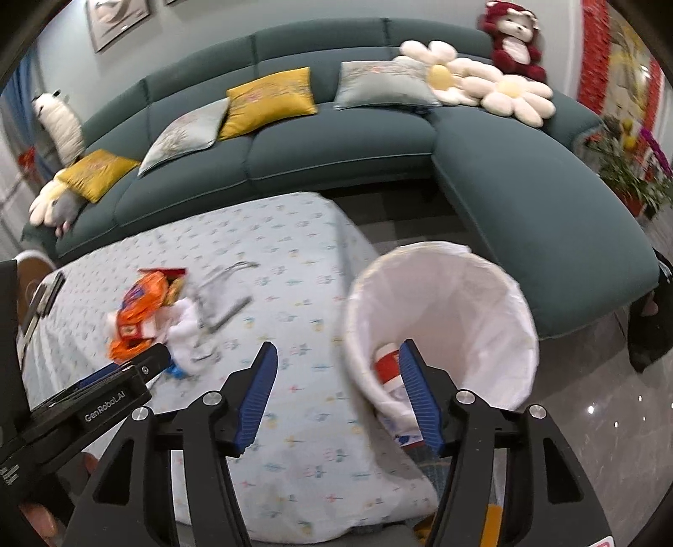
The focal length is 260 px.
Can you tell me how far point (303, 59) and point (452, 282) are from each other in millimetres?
1348

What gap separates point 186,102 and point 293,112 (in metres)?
0.749

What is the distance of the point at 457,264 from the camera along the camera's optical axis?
1.189 feet

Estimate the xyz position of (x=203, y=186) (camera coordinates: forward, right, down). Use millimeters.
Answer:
(840, -508, -363)

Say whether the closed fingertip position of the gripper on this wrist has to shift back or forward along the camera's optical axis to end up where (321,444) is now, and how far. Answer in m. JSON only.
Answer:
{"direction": "forward", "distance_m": 0.115}

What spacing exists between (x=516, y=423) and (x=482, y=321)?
1.157ft

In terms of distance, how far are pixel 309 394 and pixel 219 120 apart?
47.22 inches

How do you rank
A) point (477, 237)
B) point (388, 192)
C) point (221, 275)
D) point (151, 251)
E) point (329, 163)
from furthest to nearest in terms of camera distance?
point (388, 192) → point (329, 163) → point (477, 237) → point (151, 251) → point (221, 275)

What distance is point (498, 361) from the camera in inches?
12.00

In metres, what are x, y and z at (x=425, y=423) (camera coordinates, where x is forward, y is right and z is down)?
(0.082, 0.032, 0.052)

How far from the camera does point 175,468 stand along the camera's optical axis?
222 mm

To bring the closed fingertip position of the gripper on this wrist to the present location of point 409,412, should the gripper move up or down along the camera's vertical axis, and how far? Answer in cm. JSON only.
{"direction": "down", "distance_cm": 9.1}

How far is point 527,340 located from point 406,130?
0.833m

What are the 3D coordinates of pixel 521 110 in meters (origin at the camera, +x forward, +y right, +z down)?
(0.793, 0.866, -0.812)

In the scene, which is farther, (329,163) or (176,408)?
(329,163)

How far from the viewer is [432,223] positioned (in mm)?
1051

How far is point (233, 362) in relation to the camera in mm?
313

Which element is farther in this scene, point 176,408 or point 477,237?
point 477,237

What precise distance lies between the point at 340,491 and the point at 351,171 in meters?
0.920

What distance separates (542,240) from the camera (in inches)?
17.62

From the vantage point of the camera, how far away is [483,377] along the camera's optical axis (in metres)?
0.328

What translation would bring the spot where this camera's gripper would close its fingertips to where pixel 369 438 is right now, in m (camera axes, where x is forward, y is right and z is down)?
(0.129, 0.035, 0.141)

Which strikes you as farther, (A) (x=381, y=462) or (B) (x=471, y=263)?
(B) (x=471, y=263)

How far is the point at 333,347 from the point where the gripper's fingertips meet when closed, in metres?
0.188

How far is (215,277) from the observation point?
0.391m

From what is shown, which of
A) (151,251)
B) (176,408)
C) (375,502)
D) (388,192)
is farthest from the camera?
(388,192)

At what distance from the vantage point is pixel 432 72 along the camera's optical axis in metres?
0.946
